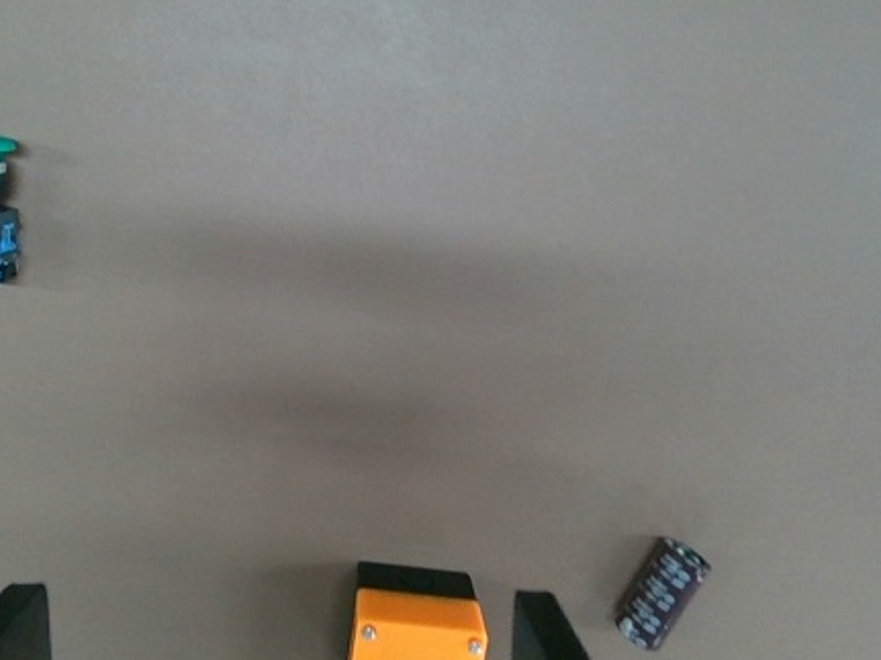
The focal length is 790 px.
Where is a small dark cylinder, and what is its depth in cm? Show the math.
Pixel: (661, 591)
Edge pixels: (630, 639), (689, 546)
Span in the image = √((689 - 630)² + (639 - 546)²) = 110 px
Real span ≈ 6.6 cm
Depth = focal length · real span / span in the image = 790 · 6.6 / 110 = 47.4 cm
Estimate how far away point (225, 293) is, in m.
0.450
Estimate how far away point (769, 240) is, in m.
0.437
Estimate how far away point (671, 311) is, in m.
0.447
